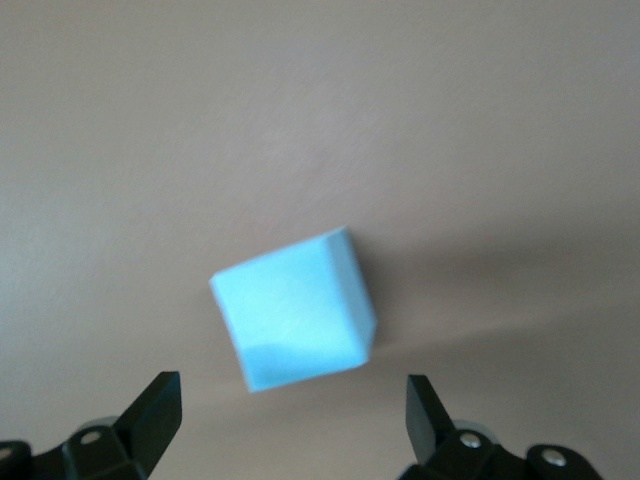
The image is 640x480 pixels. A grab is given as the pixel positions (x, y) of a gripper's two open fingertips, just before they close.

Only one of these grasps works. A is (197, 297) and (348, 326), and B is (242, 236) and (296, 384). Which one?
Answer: B

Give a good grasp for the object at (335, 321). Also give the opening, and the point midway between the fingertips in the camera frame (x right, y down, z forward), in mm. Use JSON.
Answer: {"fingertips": [[256, 227], [331, 378]], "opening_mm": 88, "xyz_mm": [-15, 32, 202]}

